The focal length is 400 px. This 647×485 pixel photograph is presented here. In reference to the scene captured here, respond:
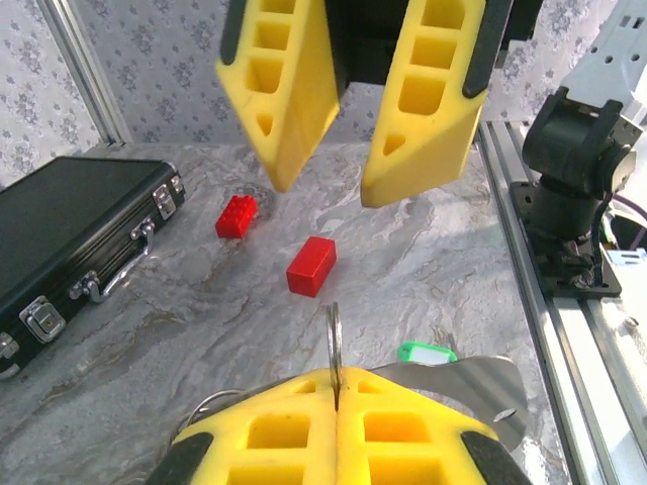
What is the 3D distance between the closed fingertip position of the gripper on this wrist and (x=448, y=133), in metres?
0.07

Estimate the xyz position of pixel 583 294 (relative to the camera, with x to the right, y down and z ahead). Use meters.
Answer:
(0.242, 0.049, 0.372)

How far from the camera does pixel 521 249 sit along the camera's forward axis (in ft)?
1.42

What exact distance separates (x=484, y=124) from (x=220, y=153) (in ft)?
1.50

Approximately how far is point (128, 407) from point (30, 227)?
23.9 centimetres

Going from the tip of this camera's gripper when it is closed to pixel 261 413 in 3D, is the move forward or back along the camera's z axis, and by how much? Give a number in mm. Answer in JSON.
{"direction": "back", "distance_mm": 22}

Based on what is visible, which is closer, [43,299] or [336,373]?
[336,373]

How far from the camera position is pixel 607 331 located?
34.4 cm

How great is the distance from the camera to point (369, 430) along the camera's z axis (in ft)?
0.23

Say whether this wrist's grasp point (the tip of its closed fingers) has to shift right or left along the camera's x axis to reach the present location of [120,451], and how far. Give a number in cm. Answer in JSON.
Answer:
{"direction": "left", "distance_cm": 15.9}

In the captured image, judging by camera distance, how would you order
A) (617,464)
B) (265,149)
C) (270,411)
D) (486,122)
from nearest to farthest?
(270,411), (265,149), (617,464), (486,122)

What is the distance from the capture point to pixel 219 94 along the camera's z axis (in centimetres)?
74.7

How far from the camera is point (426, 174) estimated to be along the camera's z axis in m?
0.11

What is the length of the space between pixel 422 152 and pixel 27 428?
1.260 feet

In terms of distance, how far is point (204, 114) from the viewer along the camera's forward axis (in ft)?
2.56

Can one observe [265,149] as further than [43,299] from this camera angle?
No

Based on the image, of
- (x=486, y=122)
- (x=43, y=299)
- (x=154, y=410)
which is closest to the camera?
(x=154, y=410)

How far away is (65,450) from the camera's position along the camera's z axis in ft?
0.99

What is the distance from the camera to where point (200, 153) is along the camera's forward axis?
0.69 metres

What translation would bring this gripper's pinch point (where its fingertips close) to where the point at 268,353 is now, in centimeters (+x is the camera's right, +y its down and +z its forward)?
(-5.5, 6.4, 26.3)

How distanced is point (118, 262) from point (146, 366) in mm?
143

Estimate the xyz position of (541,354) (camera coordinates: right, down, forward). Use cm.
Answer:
(18.0, 9.4, 33.3)

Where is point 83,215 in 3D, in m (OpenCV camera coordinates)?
(-0.269, -0.030, 0.432)

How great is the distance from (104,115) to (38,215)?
1.420 feet

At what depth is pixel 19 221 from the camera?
43.4cm

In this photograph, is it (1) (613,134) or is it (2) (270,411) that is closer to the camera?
(2) (270,411)

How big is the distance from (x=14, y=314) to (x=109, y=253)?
0.356 ft
